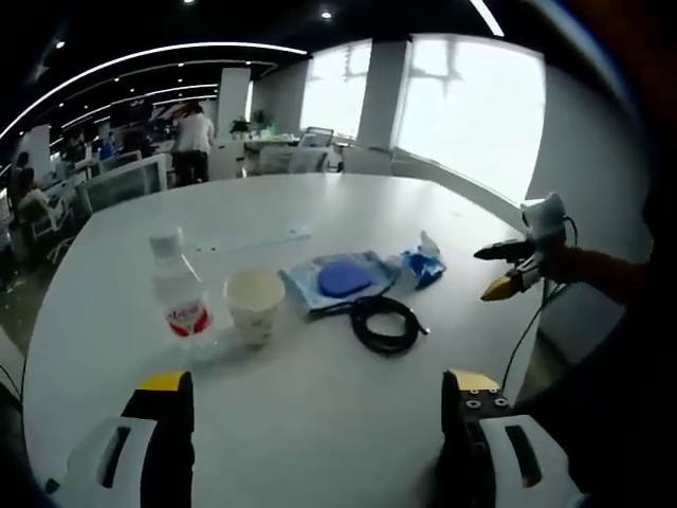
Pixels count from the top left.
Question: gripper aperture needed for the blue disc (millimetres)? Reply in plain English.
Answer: The blue disc has a width of 98 mm.

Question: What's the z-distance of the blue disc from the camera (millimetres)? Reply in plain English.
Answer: In this image, the depth of the blue disc is roughly 393 mm.

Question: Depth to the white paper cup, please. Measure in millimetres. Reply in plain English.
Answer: In this image, the depth of the white paper cup is roughly 268 mm.

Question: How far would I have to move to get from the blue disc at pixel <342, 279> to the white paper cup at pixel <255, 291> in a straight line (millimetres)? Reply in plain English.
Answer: In the real scene, the blue disc at pixel <342, 279> and the white paper cup at pixel <255, 291> are separated by 169 mm, point to point.

